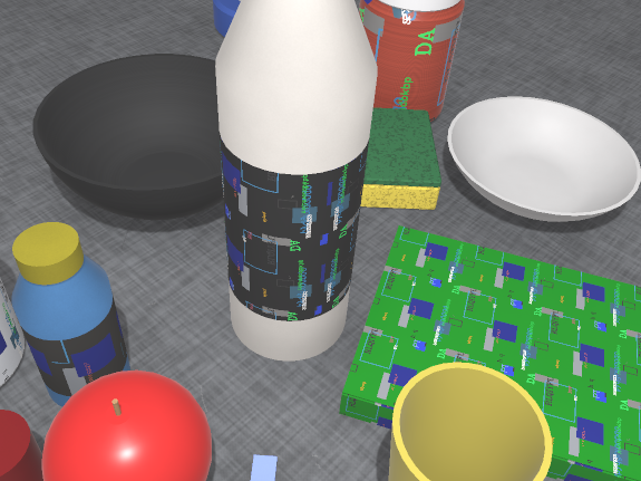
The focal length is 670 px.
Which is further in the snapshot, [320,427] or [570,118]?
[570,118]

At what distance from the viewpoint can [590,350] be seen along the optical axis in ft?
1.352

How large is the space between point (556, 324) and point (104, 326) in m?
0.272

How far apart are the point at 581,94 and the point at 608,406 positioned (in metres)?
0.378

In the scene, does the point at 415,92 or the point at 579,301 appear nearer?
the point at 579,301

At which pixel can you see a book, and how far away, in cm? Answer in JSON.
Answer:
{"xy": [572, 357], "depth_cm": 40.8}

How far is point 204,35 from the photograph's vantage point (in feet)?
2.296

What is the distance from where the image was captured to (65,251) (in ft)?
1.066

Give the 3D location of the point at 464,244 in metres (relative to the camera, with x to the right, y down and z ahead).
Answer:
(0.101, 0.003, 0.472)

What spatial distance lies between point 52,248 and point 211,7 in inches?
19.39

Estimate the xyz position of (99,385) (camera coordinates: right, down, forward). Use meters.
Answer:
(-0.105, 0.069, 0.325)

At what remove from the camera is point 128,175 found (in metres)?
0.531

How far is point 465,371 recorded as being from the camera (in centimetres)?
30.0

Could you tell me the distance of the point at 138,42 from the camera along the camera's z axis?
0.681m

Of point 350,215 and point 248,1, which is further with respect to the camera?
point 350,215

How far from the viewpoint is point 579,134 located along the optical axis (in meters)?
0.574

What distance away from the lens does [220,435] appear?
1.259 feet

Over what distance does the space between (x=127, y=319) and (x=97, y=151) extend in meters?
0.161
